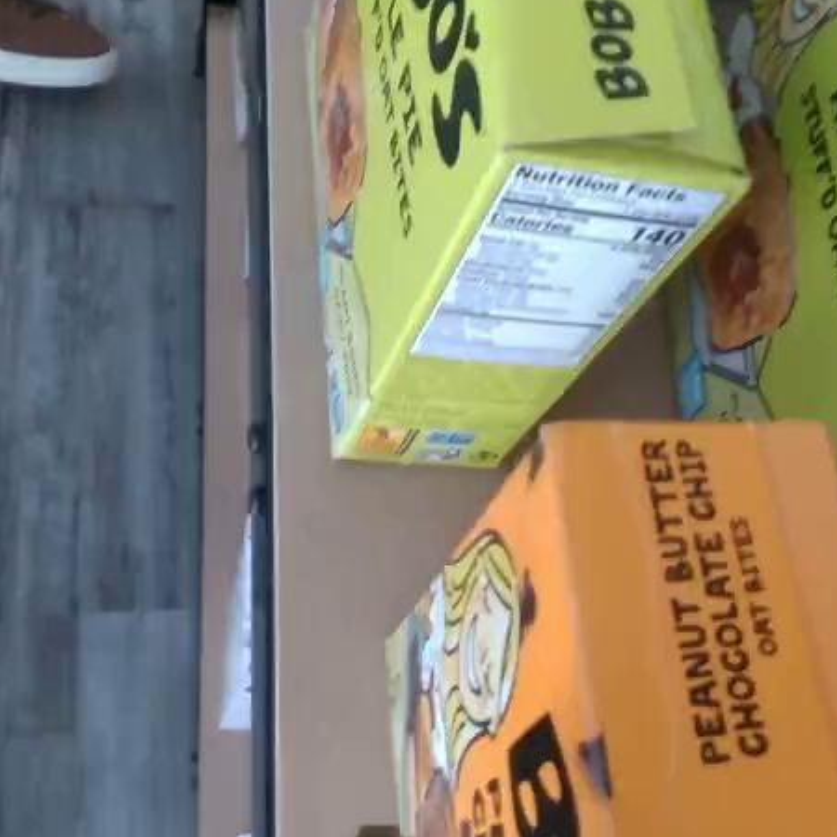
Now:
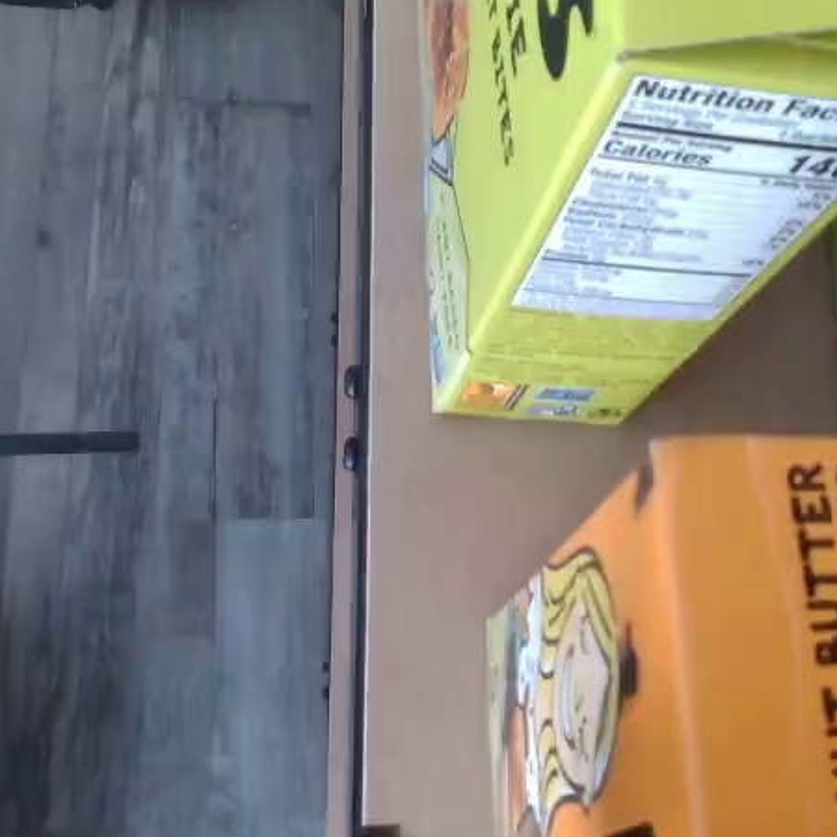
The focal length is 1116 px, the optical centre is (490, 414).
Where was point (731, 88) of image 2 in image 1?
[587, 173]
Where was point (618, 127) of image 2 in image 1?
[502, 202]
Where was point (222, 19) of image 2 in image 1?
[83, 122]
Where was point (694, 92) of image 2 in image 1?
[560, 176]
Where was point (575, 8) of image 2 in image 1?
[466, 112]
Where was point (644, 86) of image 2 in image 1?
[522, 171]
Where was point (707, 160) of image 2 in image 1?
[570, 230]
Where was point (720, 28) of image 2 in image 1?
[578, 129]
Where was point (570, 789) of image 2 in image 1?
[477, 729]
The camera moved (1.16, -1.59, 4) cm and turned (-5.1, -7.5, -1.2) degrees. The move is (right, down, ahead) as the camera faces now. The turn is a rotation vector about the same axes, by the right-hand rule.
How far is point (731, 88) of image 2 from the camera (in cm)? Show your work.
In image 1: (587, 173)
Lens distortion: small
Corrected for the turn = (587, 173) rotated by (5.1, 7.5, 1.2) degrees = (747, 64)
Parallax in y = 64 - 88 = -24 px
Pixels from centre = 64 - 414 = -350 px
Depth = (focal length * move down - pixels from centre * move ahead) / parallax = (1116 * (-1.59) - (-350) * 4) / (-24) = (-1774.44 - (-1400)) / (-24) = -374.44 / (-24) = 15.6 cm
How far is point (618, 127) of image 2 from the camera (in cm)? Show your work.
In image 1: (502, 202)
Lens distortion: small
Corrected for the turn = (502, 202) rotated by (5.1, 7.5, 1.2) degrees = (657, 96)
Parallax in x = 657 - 618 = 39 px
Pixels from centre = 657 - 490 = 167 px
Depth = (focal length * move right - pixels from centre * move ahead) / parallax = (1116 * 1.16 - 167 * 4) / 39 = (1294.56 - 668) / 39 = 626.56 / 39 = 16.1 cm
